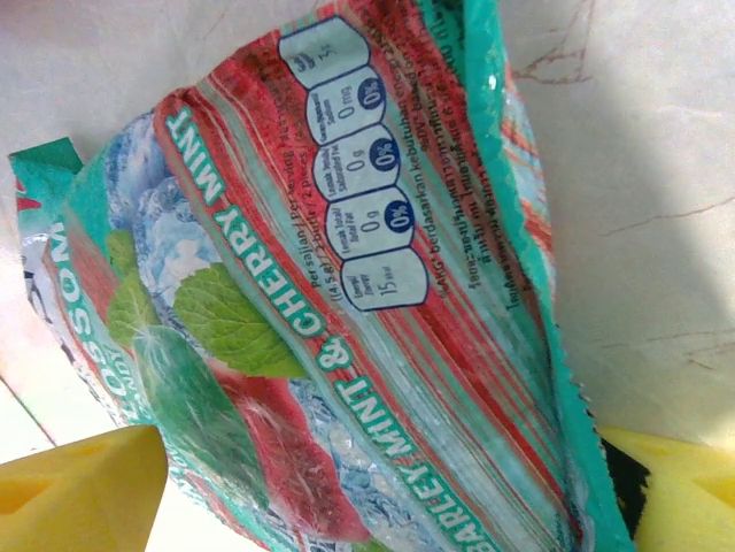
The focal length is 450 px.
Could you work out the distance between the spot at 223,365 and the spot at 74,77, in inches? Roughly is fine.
4
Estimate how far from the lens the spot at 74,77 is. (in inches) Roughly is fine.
5
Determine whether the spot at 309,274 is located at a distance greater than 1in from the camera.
Yes
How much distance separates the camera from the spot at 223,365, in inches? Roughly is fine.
3
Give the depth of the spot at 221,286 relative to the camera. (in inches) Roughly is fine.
3
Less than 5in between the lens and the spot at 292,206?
Yes
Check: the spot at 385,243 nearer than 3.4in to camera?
Yes
